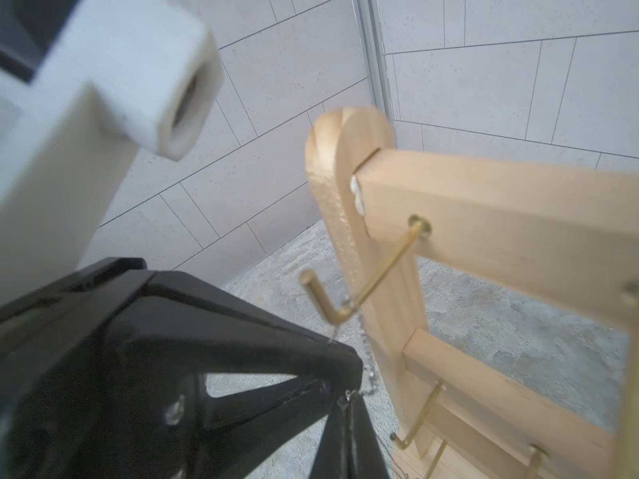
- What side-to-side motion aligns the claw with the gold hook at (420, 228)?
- Approximately 18 mm right.
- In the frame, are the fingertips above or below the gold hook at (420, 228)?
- The fingertips appear below the gold hook at (420, 228) in the frame.
